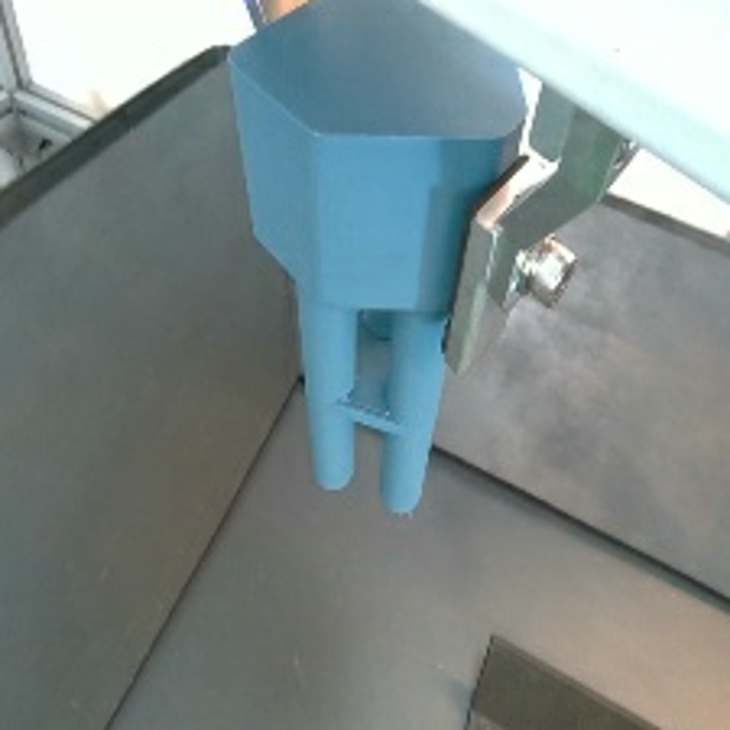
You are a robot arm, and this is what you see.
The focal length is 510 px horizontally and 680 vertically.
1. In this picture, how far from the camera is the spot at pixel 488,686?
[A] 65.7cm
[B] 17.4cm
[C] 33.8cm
[C]
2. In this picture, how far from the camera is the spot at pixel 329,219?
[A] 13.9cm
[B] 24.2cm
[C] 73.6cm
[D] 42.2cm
[A]
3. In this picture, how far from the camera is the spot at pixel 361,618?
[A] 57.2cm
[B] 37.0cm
[B]
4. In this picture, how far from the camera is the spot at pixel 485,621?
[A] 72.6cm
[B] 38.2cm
[B]
